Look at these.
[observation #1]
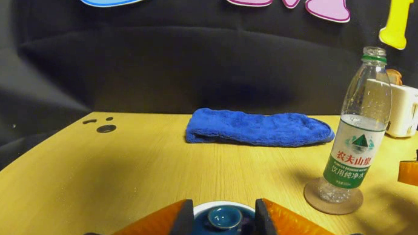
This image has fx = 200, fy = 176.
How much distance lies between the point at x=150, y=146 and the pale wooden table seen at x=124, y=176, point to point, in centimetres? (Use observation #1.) The 3D distance between the point at x=150, y=146 and the pale wooden table seen at x=124, y=176 comes to 11.4 centimetres.
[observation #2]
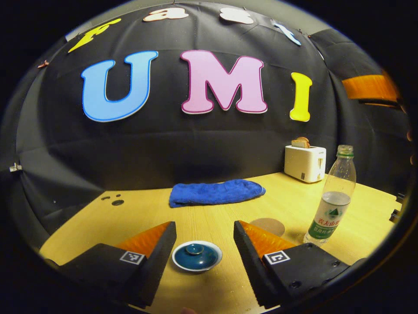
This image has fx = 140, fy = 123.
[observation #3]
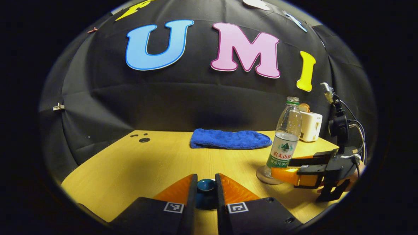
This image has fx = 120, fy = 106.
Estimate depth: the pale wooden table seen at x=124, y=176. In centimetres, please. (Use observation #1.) Judging by eye, the pale wooden table seen at x=124, y=176 is 26.6 centimetres from the camera.
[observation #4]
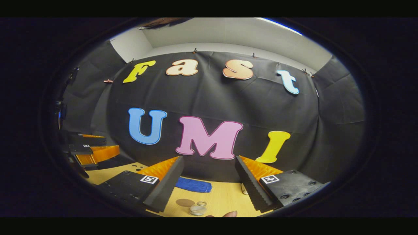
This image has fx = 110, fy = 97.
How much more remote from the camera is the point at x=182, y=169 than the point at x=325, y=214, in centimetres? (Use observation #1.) The additional distance from the camera to the point at x=182, y=169, beyond the point at x=325, y=214, is 12.2 centimetres.
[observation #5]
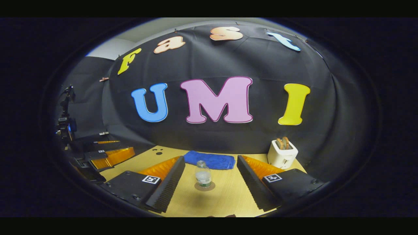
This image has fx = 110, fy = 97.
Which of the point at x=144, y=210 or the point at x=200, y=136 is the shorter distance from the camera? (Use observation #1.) In the depth comparison of the point at x=144, y=210 and the point at x=200, y=136, the closer one is the point at x=144, y=210.
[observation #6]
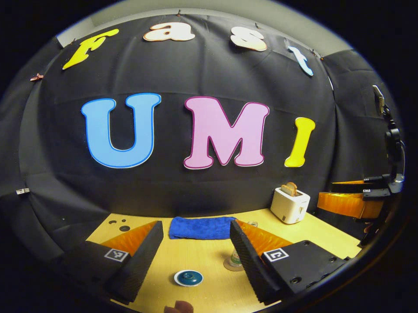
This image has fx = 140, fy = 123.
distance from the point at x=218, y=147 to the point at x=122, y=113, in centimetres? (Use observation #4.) Taking depth into account, the point at x=218, y=147 and the point at x=122, y=113 are 76.0 centimetres apart.
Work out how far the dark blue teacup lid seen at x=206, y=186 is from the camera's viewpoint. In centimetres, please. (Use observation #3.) The dark blue teacup lid seen at x=206, y=186 sits 10.8 centimetres from the camera.
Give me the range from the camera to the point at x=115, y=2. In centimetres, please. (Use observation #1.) Seen from the camera, the point at x=115, y=2 lies at a depth of 32.0 centimetres.
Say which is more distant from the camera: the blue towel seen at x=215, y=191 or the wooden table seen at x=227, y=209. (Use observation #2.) Checking the blue towel seen at x=215, y=191 against the wooden table seen at x=227, y=209, the farther from the camera turns out to be the blue towel.
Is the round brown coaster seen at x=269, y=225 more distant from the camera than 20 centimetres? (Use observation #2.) Yep.
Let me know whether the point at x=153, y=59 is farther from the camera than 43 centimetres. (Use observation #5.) Yep.
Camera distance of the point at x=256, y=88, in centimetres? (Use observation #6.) The camera's distance to the point at x=256, y=88 comes out to 48.4 centimetres.
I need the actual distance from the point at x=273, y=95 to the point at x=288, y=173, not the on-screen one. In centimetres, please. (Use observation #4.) distance from the point at x=273, y=95 to the point at x=288, y=173 is roughly 75.1 centimetres
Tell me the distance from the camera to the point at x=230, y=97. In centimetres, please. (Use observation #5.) Seen from the camera, the point at x=230, y=97 lies at a depth of 64.4 centimetres.
